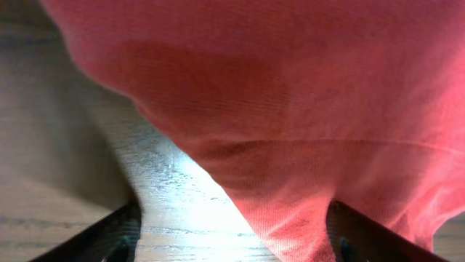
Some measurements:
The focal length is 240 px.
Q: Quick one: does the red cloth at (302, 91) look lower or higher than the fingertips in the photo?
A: higher
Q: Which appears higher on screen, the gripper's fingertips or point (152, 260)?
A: the gripper's fingertips
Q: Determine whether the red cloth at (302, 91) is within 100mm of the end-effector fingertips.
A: yes
